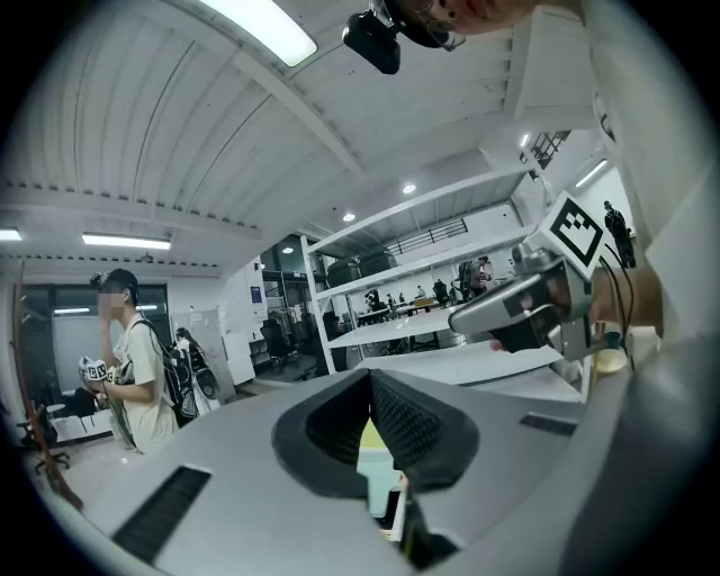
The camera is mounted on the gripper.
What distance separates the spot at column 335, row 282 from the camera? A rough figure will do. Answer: Roughly 145 cm from the viewpoint.
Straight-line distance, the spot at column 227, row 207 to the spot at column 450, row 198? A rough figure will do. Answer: The distance is about 247 cm.
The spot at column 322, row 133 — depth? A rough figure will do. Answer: The camera is 106 cm from the spot at column 322, row 133.
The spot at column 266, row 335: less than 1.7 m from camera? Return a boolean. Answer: false
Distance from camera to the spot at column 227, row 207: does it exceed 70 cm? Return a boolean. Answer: true
